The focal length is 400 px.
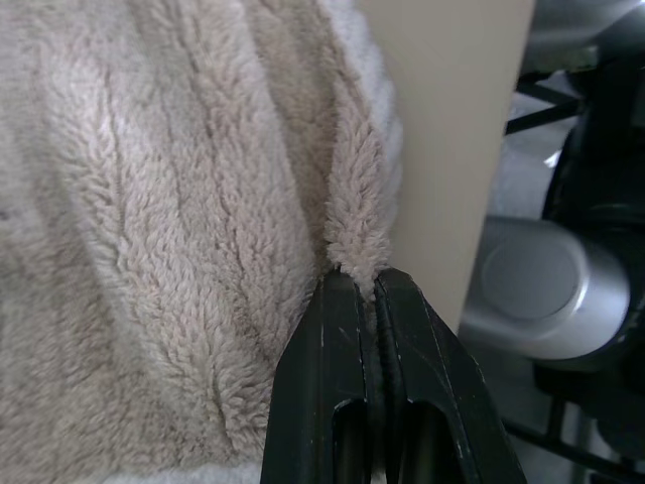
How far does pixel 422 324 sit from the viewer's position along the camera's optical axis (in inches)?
2.76

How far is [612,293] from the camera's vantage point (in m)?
0.236

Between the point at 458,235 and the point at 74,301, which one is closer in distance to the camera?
the point at 74,301

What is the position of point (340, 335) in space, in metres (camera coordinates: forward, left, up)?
(0.069, -0.003, -0.016)

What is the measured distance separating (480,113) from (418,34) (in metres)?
0.028

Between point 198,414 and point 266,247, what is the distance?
3.6 cm

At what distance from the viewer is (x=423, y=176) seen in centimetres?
10.3

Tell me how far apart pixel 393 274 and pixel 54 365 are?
0.073 meters

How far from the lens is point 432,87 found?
0.350ft

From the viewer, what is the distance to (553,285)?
252 mm

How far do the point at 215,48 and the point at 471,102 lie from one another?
0.071 metres

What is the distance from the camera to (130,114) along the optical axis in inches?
3.02

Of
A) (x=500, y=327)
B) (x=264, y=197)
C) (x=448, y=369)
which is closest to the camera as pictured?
(x=448, y=369)

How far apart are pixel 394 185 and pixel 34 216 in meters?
0.076

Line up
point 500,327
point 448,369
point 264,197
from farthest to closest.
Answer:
point 500,327 > point 264,197 > point 448,369

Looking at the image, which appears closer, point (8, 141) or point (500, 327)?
point (8, 141)

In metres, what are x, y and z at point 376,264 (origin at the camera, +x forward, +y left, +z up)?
(0.083, -0.011, -0.004)

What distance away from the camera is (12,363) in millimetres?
80

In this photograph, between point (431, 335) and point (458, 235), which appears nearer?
point (431, 335)

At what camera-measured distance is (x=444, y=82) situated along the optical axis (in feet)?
0.358

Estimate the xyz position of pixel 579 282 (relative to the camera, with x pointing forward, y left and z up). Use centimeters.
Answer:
(24.2, -15.8, -2.4)

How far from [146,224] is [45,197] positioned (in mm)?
22

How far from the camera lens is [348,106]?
86mm
